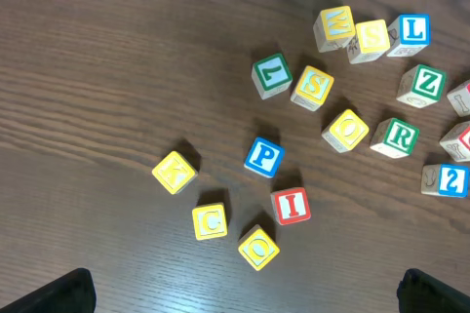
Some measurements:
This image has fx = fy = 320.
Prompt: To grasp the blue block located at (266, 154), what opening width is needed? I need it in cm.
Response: 3.0

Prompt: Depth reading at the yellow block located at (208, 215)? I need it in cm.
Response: 29.6

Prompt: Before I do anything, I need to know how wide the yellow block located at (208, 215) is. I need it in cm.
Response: 2.9

